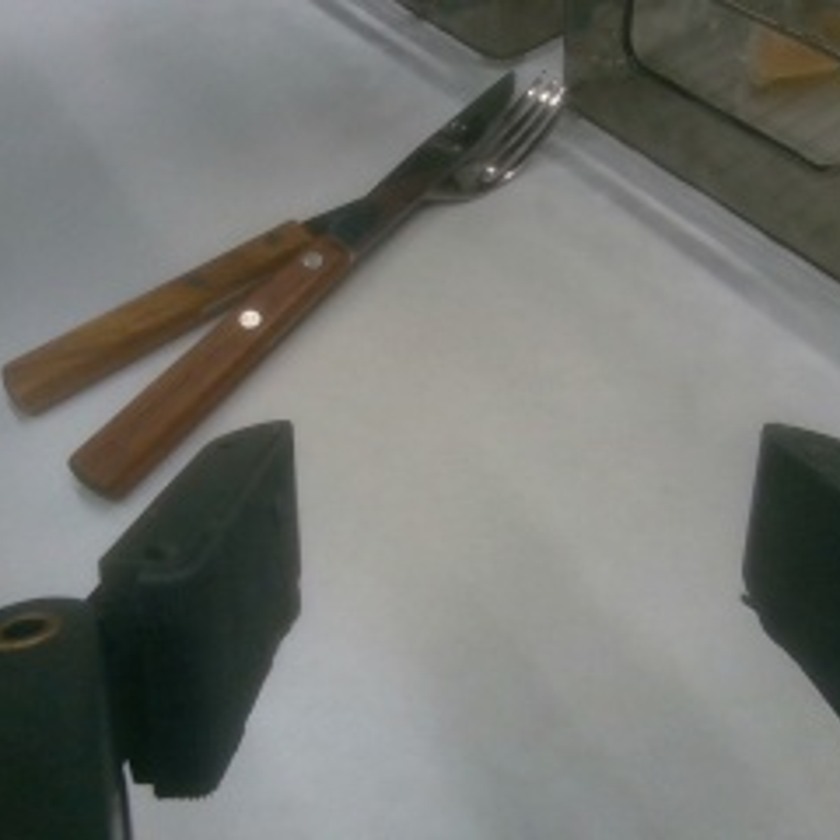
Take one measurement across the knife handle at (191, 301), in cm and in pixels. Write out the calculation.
Physical size ~ 9.6 cm
Endpoints: (9, 394), (308, 242)
Apparent size = sqrt((308 - 9)**2 + (394 - 242)**2) = 335 px
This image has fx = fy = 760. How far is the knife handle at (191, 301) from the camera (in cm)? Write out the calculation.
Distance = focal length * physical size / apparent size = 760 * 9.6 / 335 = 21.8 cm
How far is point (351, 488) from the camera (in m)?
0.20
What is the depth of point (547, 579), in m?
0.18
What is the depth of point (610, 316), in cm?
22.4
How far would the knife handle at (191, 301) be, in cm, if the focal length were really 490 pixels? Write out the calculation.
Distance = focal length * physical size / apparent size = 490 * 9.6 / 335 = 14.0 cm
